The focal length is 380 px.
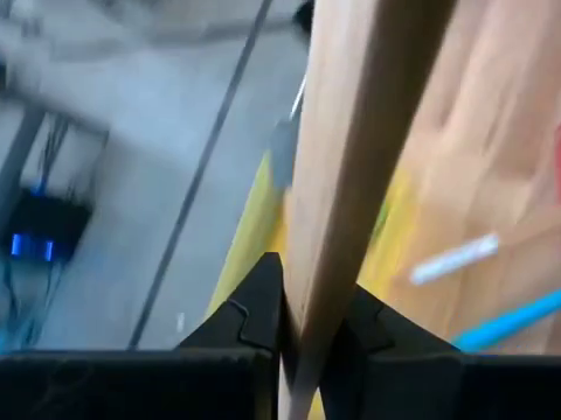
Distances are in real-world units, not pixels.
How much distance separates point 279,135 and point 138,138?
8.265 ft

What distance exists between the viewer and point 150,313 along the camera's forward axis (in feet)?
6.747

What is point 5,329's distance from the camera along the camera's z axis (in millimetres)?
2918

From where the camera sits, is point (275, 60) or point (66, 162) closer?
point (275, 60)

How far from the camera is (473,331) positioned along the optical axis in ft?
1.140

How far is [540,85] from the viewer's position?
38.5 centimetres

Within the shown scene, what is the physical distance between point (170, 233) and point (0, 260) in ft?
4.481

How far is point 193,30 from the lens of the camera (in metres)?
2.694

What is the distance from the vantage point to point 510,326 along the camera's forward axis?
1.073ft

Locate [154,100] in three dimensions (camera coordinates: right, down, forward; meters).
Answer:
(-0.925, -0.803, 2.727)

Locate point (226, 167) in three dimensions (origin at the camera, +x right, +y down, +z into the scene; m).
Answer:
(-0.297, -0.231, 2.043)

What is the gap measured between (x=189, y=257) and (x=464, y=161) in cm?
176.2

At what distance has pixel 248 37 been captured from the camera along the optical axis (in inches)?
89.15

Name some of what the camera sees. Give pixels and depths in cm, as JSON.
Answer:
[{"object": "pale wooden utensil", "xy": [354, 151], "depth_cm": 4.9}]

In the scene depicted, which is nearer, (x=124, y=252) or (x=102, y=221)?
(x=124, y=252)

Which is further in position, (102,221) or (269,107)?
(102,221)

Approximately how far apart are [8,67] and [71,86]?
0.832 meters

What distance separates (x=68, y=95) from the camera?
148.16 inches
